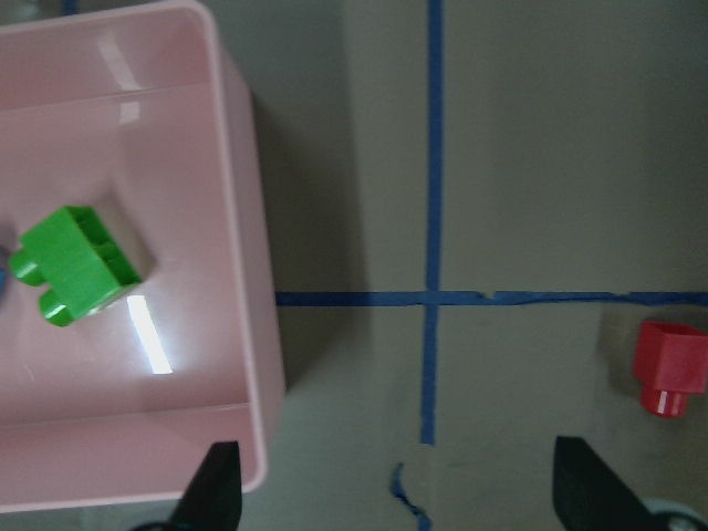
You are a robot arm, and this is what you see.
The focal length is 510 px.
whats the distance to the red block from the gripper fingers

24.0 cm.

